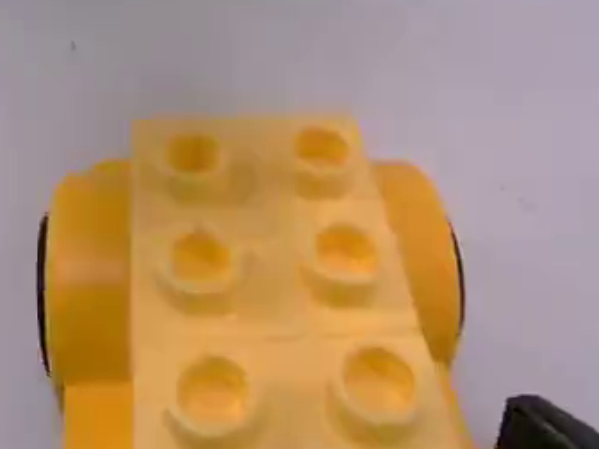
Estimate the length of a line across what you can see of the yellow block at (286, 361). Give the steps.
True size: about 3.1 cm
Edge pixels: (134, 364), (432, 360)
Size in the image = sqrt((432 - 134)^2 + (364 - 360)^2) = 298 px
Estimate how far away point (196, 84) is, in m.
0.168
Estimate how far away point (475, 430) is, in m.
0.111
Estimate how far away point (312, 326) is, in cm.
7.7
